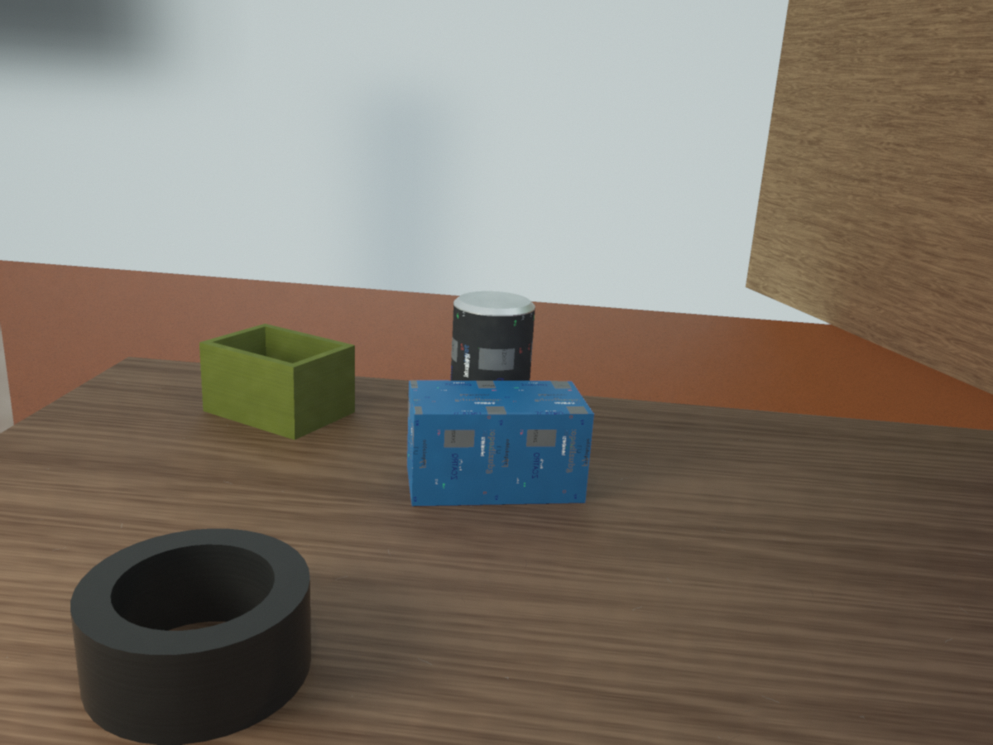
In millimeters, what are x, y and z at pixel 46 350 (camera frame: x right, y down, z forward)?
(-1978, -96, 3804)

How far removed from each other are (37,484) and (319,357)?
8.96 inches

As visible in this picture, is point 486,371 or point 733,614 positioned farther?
point 486,371

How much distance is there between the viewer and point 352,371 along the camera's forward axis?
29.97 inches

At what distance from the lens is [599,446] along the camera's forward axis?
0.735 m

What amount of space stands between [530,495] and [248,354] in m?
0.268

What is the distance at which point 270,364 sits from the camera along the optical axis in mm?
704

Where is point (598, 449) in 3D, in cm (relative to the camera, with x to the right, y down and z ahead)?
(8.6, 6.5, 73.0)

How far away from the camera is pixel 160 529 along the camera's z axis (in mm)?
565

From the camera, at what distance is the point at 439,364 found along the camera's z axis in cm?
392.3

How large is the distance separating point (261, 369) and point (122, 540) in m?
0.200

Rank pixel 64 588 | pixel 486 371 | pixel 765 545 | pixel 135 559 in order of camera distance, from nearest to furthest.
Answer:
pixel 135 559 < pixel 64 588 < pixel 765 545 < pixel 486 371

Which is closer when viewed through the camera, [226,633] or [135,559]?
[226,633]

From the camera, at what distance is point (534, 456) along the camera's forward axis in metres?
0.614

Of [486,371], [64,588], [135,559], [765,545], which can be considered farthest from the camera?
[486,371]

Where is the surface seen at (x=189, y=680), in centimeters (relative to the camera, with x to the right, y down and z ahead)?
(-13.4, 13.4, 37.8)

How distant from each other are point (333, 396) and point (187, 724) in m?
0.385

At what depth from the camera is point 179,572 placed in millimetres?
459

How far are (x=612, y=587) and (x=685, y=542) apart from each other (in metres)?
0.083

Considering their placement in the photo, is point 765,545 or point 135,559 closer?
point 135,559

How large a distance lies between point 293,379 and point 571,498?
24.3 cm

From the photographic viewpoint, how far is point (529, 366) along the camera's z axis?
0.704 meters

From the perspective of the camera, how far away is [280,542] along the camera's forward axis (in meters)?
0.465
